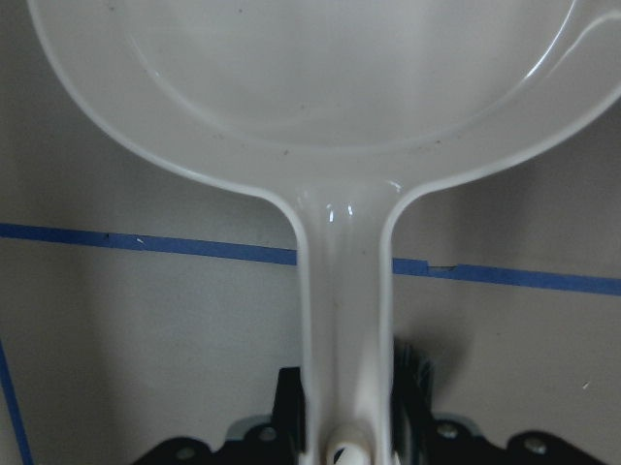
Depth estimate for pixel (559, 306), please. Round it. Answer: approx. 25 cm
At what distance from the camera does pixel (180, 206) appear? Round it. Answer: approx. 26 cm
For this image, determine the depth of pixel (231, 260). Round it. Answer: approx. 27 cm
